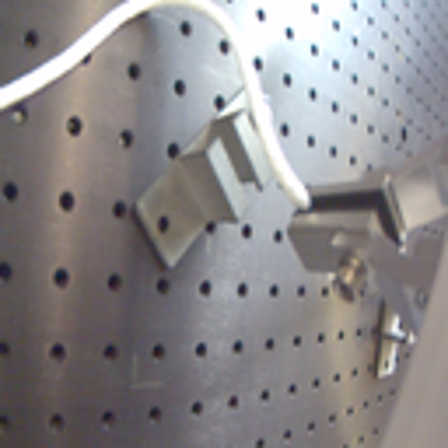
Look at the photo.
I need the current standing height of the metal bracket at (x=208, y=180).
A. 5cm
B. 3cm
B
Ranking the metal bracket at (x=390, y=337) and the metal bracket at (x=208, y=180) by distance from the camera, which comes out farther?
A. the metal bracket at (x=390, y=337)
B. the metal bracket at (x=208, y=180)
A
